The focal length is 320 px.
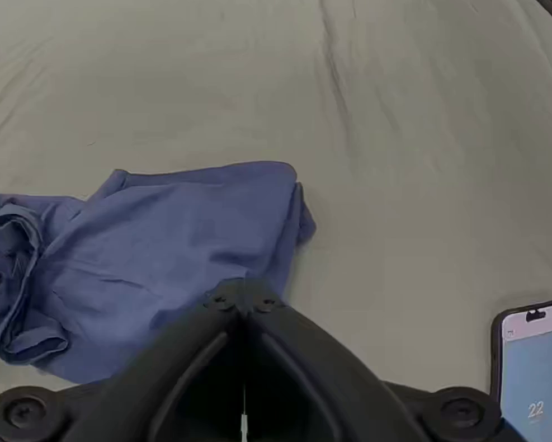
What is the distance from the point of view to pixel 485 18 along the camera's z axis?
35.2cm

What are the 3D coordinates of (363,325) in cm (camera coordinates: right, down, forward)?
(6.5, 7.9, 22.7)

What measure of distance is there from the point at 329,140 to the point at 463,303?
18.6 cm

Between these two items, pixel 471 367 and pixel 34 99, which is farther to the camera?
pixel 34 99

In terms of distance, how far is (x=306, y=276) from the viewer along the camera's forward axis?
0.806 feet

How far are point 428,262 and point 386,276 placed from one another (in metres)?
0.037

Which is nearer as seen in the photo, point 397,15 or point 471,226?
point 471,226

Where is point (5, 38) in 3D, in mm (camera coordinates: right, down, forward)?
(-685, -423, 509)

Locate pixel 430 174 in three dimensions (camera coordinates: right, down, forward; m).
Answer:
(0.141, -0.037, 0.268)

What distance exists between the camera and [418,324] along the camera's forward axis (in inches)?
8.77

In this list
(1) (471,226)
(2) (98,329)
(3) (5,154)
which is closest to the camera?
(2) (98,329)

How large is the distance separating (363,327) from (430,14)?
42.4cm

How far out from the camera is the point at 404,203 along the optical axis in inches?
10.25

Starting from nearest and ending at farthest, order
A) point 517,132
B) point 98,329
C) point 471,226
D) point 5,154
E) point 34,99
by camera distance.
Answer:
point 98,329
point 471,226
point 517,132
point 5,154
point 34,99

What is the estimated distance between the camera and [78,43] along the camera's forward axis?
1.392 feet

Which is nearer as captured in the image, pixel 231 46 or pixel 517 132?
pixel 517 132

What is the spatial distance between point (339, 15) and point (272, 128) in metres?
0.223

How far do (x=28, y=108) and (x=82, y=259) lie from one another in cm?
34.1

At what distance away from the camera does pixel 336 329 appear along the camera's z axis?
0.749 feet

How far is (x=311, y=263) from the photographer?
0.249m

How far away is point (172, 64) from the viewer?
362mm

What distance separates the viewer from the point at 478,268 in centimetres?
23.2

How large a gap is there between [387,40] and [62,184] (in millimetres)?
429
